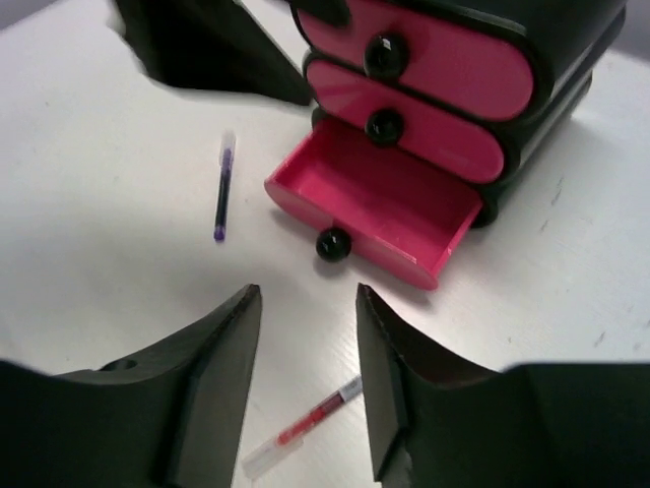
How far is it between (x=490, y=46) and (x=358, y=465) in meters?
0.275

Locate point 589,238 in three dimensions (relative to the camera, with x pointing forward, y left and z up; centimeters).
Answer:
(34.1, -22.9, 1.0)

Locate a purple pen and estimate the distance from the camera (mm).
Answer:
(221, 193), 406 mm

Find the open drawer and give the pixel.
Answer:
(376, 203)

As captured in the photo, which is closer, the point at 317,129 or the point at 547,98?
the point at 547,98

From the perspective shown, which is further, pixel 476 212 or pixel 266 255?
pixel 266 255

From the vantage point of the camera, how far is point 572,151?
1.282ft

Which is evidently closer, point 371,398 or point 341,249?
point 371,398

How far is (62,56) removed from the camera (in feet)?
1.918

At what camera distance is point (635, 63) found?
1.460ft

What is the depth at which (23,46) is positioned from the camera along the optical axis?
0.613 meters

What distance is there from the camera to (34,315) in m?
0.362

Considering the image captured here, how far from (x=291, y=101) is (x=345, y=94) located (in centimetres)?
13.3

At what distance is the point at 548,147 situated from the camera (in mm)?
396

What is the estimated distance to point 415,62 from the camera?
0.840 feet

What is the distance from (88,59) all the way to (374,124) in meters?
0.505

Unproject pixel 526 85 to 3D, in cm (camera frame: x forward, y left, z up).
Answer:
(22.0, -11.2, 9.1)

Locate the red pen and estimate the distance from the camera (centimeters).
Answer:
(305, 427), 28.8 centimeters

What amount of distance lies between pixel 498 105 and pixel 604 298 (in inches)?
7.40

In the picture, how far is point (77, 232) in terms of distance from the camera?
0.408 m
